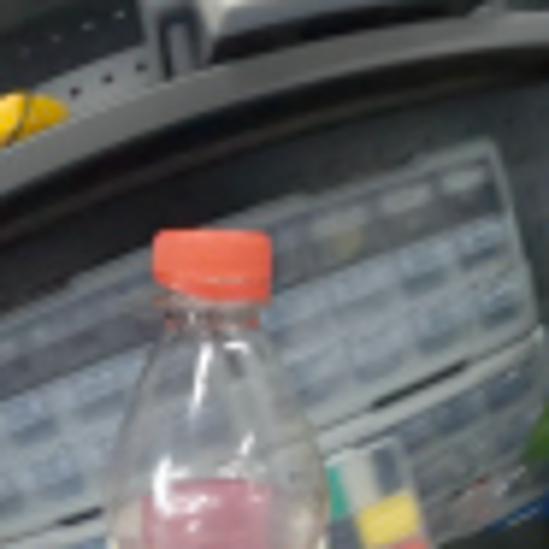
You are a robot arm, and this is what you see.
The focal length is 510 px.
nearer of point (x=14, y=463) and the orange cap near (x=215, y=268) = the orange cap near (x=215, y=268)
point (x=516, y=386) camera depth = 44.6 centimetres
the bottle near (x=215, y=522) camera depth = 8.8 centimetres
point (x=79, y=422) depth (from camera) = 36.8 centimetres
deeper of point (x=339, y=339) and point (x=280, y=144) = point (x=280, y=144)
estimated depth of point (x=363, y=274) = 40.7 centimetres
